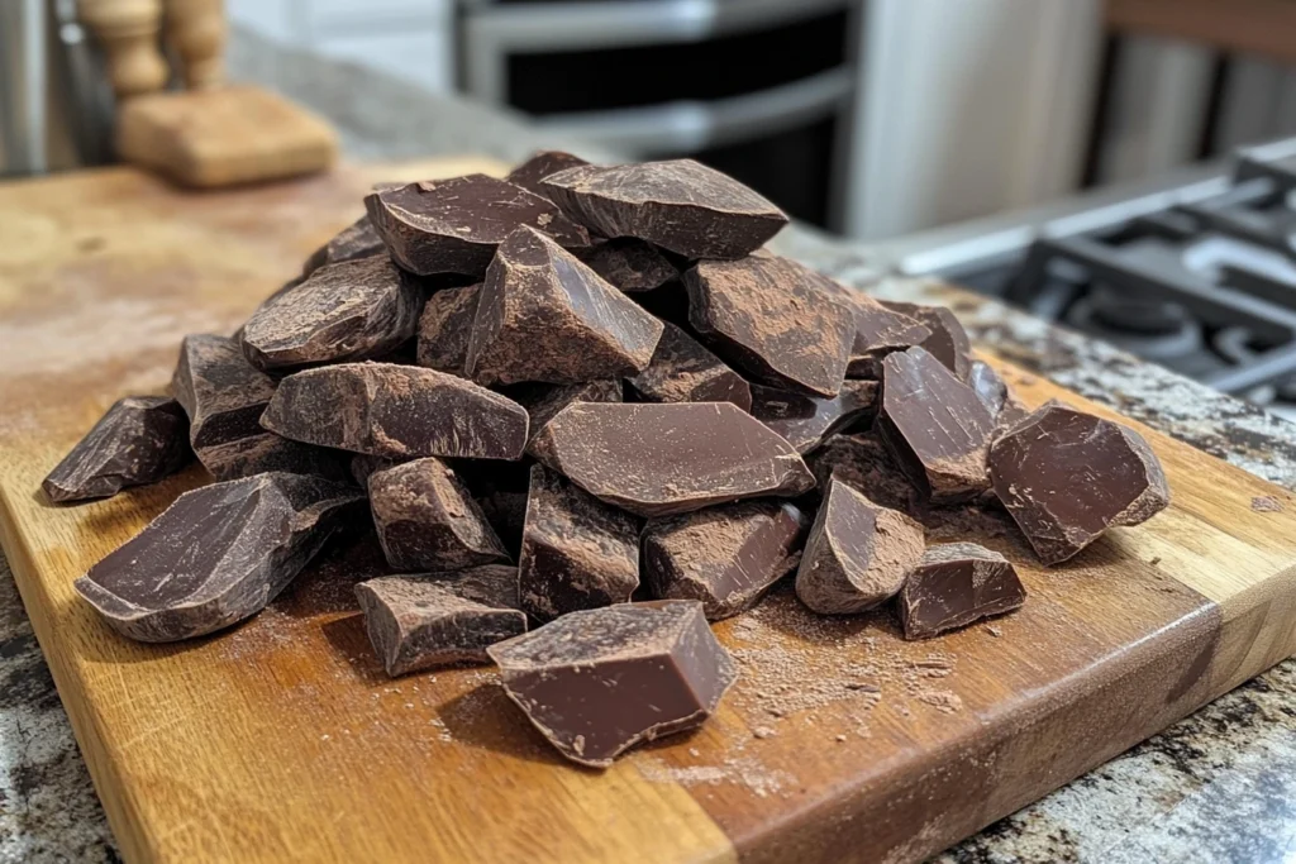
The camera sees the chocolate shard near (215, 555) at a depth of 461 millimeters.
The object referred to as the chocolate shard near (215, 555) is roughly 70 millimeters long.
